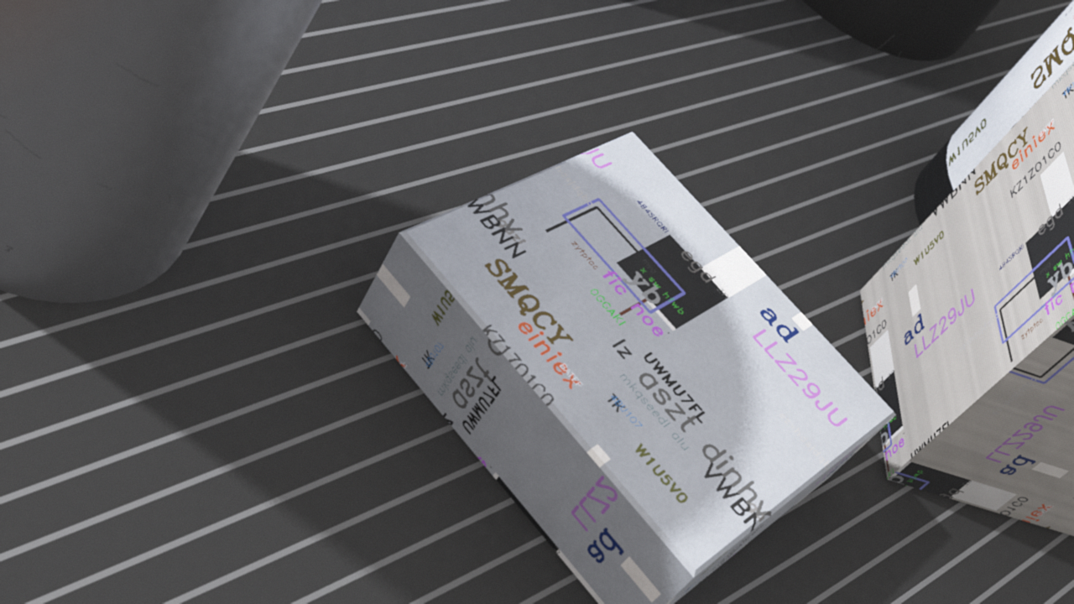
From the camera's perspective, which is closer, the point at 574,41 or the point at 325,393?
the point at 325,393

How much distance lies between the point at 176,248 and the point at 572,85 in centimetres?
12.7

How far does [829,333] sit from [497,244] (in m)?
0.104

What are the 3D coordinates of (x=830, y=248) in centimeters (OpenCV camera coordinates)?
(7.4, -1.3, 36.3)

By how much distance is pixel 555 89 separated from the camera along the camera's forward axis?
1.170ft

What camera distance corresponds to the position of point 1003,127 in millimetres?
361

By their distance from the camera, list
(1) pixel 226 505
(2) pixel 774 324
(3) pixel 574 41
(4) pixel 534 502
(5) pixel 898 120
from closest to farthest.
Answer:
(1) pixel 226 505, (4) pixel 534 502, (2) pixel 774 324, (3) pixel 574 41, (5) pixel 898 120

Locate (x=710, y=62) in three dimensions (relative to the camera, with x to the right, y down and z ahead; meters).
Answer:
(0.047, -0.065, 0.391)

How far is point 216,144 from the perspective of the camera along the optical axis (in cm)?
23.8

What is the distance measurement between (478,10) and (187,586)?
0.179m

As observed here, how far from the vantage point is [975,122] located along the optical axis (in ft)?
1.230

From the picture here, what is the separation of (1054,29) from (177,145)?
0.743 feet

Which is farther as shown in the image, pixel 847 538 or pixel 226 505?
pixel 847 538

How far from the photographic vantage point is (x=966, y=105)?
1.421 feet

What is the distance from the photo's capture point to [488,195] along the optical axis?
0.931 ft

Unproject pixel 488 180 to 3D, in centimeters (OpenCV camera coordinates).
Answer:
(-1.1, -2.7, 32.7)

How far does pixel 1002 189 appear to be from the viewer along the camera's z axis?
1.021 ft

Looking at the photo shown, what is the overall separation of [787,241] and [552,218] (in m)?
0.092

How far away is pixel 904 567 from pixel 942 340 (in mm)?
50

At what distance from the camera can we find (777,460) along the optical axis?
0.893 ft

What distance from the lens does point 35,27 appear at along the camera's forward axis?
20.4 cm

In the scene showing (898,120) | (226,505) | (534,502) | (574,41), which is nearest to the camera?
(226,505)

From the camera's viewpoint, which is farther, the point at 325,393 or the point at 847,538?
the point at 847,538
